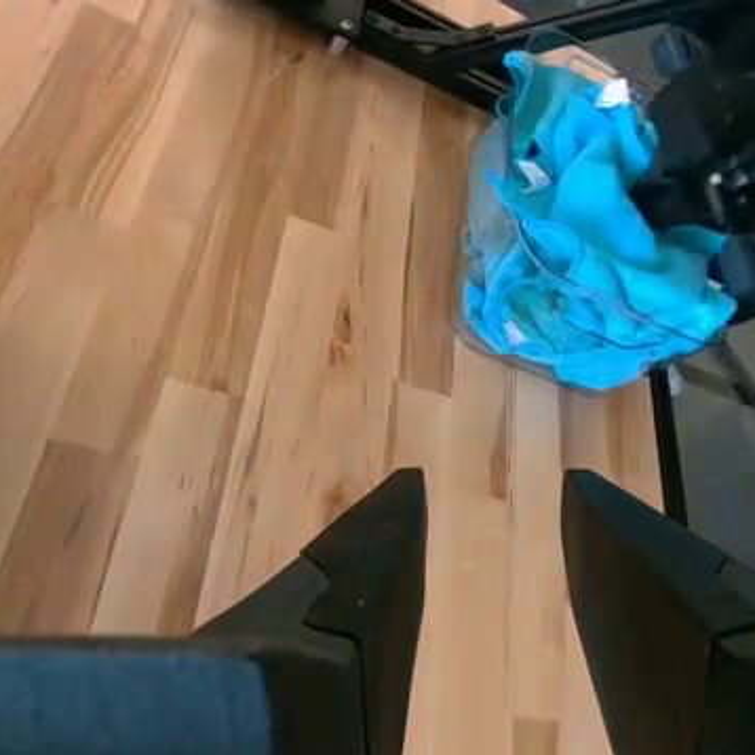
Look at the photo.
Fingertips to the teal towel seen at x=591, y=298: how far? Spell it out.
thirty-three centimetres
